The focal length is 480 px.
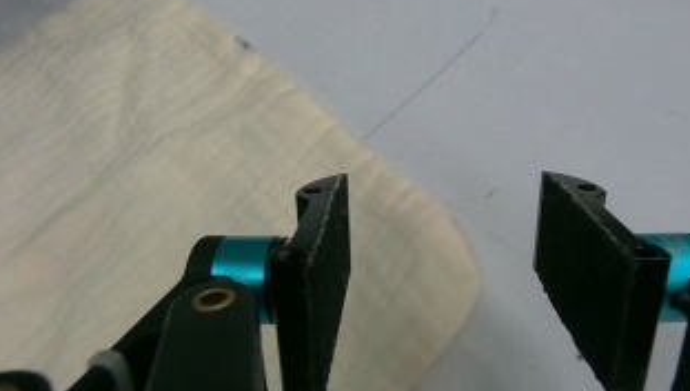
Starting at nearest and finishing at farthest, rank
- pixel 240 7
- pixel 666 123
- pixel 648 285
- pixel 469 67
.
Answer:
pixel 648 285, pixel 666 123, pixel 469 67, pixel 240 7

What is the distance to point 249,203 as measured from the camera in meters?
0.188

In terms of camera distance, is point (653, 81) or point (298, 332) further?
point (653, 81)

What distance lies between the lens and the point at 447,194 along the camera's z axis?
0.170 meters

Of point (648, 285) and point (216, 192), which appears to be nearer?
point (648, 285)

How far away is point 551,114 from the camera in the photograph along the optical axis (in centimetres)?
17.9

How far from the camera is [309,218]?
88 mm

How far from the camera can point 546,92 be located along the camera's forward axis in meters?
0.185

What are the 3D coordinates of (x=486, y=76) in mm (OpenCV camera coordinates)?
(60, -50, 197)

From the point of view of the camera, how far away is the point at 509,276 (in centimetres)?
14.8

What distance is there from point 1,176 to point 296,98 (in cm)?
13.5

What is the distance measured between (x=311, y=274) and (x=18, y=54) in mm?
283

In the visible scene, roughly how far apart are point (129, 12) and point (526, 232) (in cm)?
24.9

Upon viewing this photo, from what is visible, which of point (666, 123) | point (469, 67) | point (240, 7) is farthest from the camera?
point (240, 7)

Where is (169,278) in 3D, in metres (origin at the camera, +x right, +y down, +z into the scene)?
(-0.061, 0.029, 0.178)

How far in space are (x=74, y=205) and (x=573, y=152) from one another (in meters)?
0.198

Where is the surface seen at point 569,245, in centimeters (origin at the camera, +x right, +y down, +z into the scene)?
(4.2, 0.9, 8.6)

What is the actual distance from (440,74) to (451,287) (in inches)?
3.82

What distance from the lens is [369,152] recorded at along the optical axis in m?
0.189

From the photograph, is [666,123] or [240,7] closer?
[666,123]

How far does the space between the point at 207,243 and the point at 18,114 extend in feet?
0.724

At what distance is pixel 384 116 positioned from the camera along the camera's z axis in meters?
0.197

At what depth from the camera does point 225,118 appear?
21.7 cm
